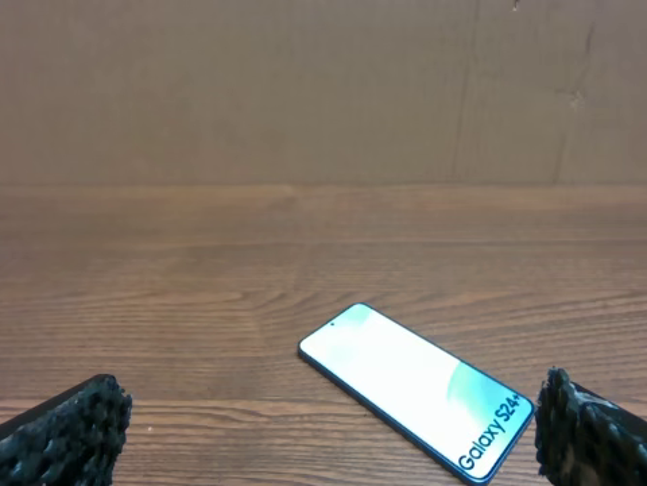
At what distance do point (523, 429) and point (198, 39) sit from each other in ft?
1.760

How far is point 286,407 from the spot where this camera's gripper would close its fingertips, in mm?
217

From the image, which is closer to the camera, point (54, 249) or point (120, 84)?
point (54, 249)

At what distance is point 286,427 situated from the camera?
28.2 centimetres

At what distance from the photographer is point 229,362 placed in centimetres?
33.4

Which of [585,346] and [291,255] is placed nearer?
[585,346]

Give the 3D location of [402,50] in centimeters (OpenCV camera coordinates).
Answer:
(9.8, -23.8, 53.8)

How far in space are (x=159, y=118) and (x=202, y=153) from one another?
0.231 feet

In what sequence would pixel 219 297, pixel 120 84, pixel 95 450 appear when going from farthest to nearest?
1. pixel 120 84
2. pixel 219 297
3. pixel 95 450

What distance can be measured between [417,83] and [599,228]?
0.281 m

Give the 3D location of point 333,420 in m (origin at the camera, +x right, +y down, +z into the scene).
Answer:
(0.007, 0.116, 0.286)

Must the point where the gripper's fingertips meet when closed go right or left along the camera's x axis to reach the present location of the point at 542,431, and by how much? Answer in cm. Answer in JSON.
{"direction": "right", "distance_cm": 4.7}

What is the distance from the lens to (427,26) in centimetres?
52.4

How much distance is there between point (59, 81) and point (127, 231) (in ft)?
0.763

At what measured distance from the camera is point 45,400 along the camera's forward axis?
308 millimetres

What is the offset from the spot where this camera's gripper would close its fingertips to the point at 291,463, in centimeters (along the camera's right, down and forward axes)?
(-2.1, 9.8, 16.6)

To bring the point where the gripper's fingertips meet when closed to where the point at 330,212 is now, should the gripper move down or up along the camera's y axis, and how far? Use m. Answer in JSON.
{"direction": "up", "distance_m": 0.072}

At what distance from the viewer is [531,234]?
48.9 centimetres

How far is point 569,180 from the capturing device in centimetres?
61.0

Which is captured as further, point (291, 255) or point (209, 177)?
point (209, 177)

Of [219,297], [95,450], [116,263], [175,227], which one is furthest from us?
[175,227]

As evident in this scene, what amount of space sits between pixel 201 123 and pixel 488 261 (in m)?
0.406

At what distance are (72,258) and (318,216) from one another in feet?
0.897

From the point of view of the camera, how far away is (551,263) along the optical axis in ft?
1.432

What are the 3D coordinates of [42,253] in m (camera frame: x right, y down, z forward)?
(-0.304, 0.011, 0.481)

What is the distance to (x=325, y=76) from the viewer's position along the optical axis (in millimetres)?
557

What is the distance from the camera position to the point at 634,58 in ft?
1.744
